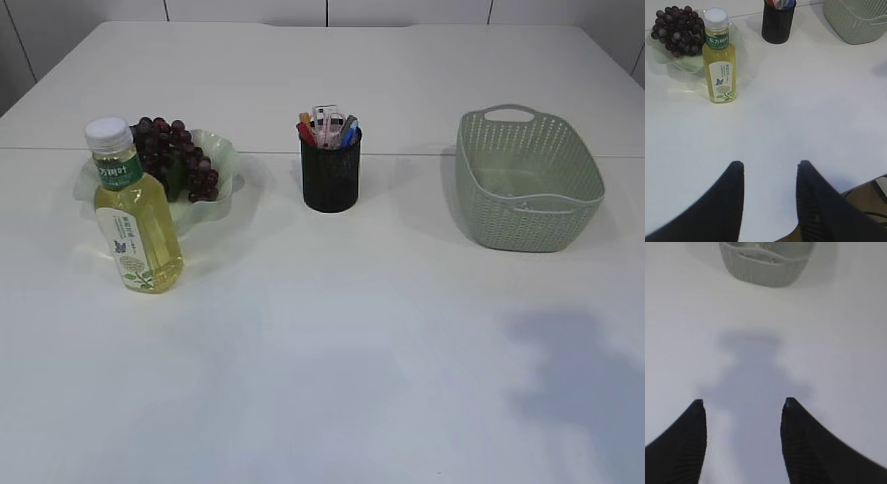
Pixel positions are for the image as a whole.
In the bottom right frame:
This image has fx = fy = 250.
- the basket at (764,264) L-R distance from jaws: 0.038 m to the right
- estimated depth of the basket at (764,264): 0.372 m
